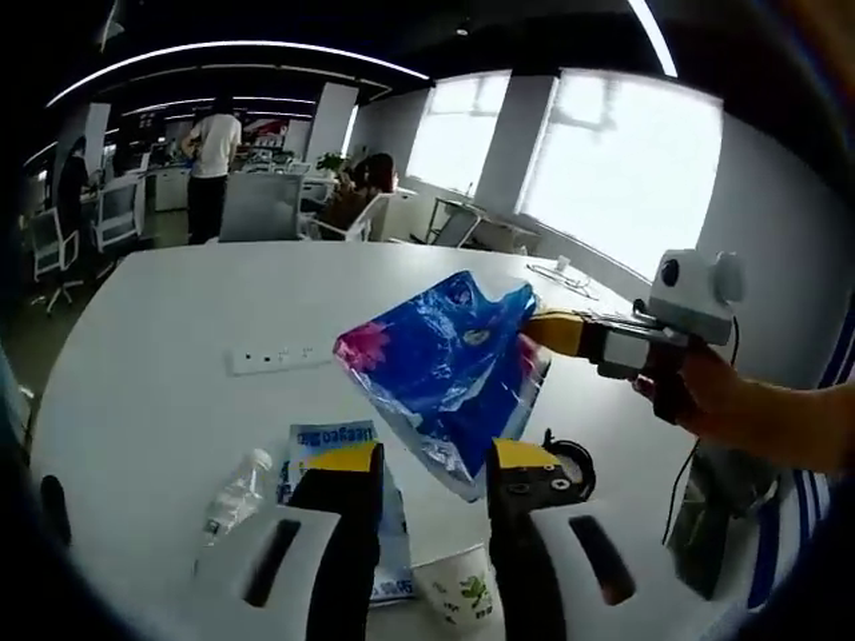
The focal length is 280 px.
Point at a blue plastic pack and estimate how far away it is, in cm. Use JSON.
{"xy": [444, 363], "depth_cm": 15.1}
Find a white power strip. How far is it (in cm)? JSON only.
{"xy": [245, 361], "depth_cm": 36.0}
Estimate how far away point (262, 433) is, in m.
0.275
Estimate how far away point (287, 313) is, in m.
0.499
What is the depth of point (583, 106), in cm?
185.7
